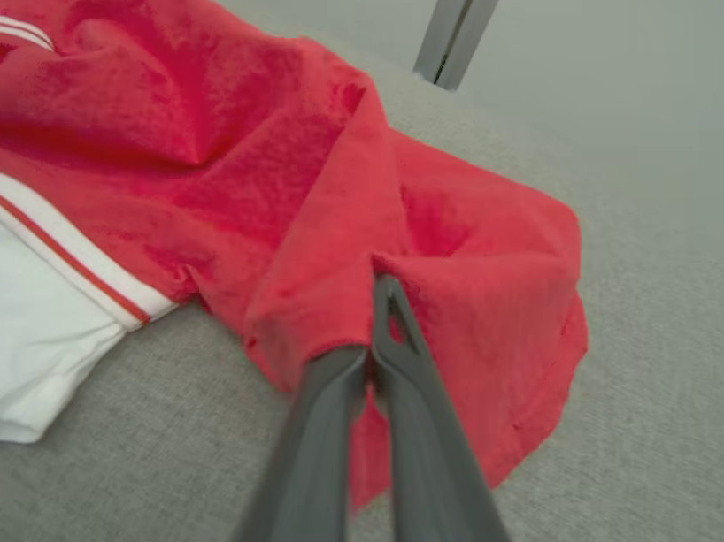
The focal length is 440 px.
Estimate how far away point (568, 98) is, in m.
0.607
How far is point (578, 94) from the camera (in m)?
0.599
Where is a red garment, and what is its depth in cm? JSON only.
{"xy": [172, 141], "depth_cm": 20.6}
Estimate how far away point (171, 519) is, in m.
0.137
